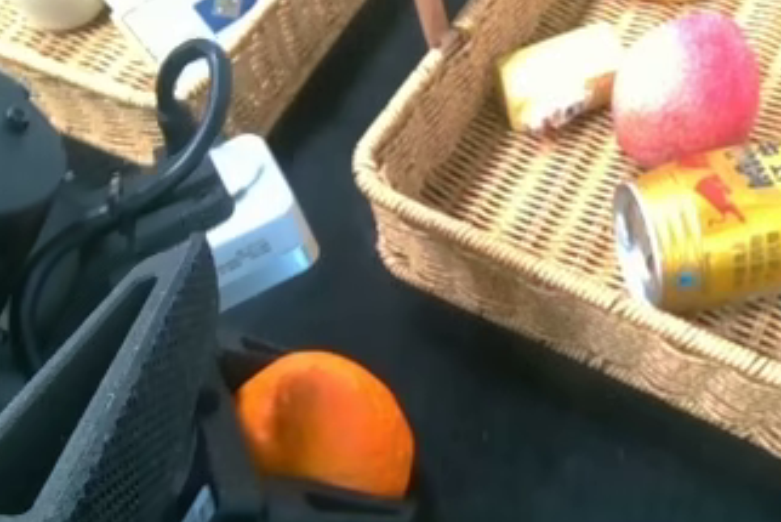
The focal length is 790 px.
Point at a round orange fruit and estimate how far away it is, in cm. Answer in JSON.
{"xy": [321, 418], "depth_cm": 28.4}
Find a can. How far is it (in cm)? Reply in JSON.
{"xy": [726, 212], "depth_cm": 31.2}
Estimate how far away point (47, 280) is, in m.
0.195
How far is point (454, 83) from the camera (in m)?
0.388
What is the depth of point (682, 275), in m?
0.316
